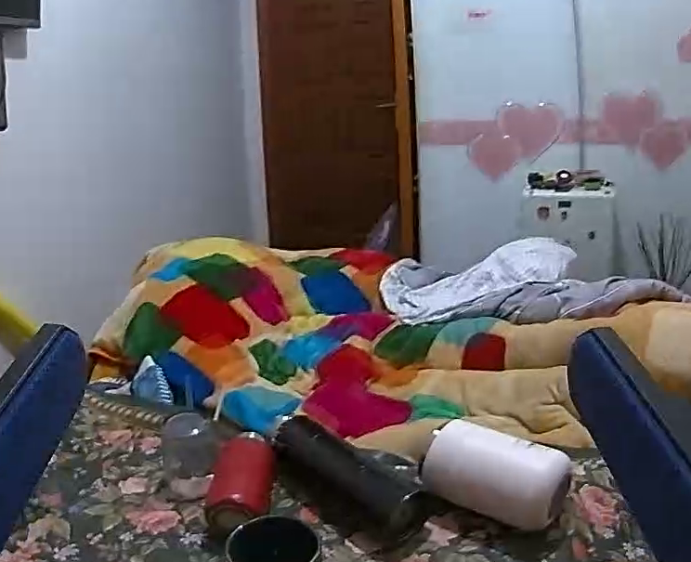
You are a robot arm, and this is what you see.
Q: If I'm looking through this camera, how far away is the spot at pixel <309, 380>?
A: About 42.1 inches.
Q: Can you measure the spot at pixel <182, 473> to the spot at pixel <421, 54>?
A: About 81.8 inches.
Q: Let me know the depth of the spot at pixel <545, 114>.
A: About 86.1 inches.
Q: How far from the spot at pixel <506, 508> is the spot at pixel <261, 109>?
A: About 115.9 inches.
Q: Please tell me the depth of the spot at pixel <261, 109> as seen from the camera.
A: About 122.8 inches.
